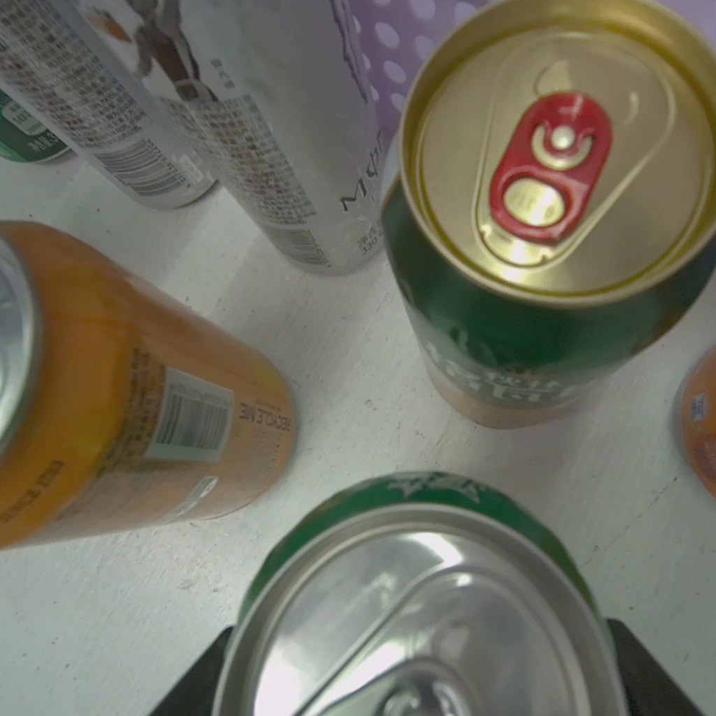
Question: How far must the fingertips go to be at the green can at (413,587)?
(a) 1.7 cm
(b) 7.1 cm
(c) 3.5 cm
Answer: (c) 3.5 cm

